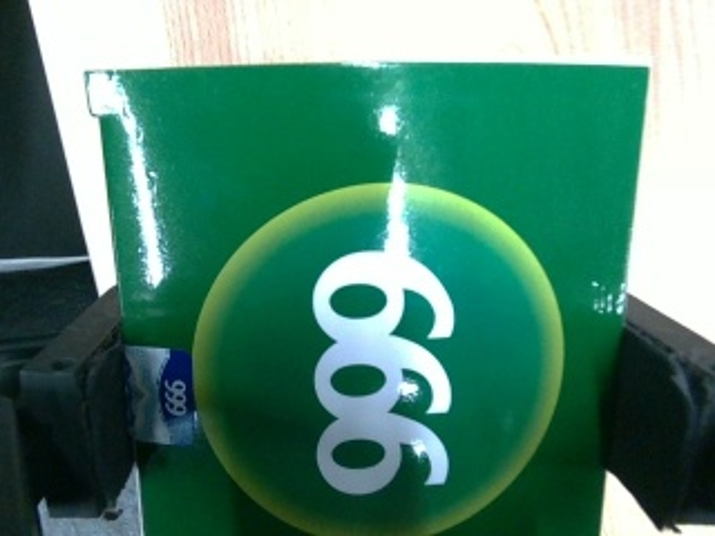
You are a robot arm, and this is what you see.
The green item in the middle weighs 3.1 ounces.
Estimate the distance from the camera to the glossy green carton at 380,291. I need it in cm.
~6.5 centimetres
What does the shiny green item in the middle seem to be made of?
Glossy printed cardboard
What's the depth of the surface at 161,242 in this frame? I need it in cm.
~6.3 centimetres
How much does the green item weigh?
3.1 ounces
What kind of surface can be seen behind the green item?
It is a pale surface with a light wood grain.
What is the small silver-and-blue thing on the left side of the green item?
A shiny label or sticker
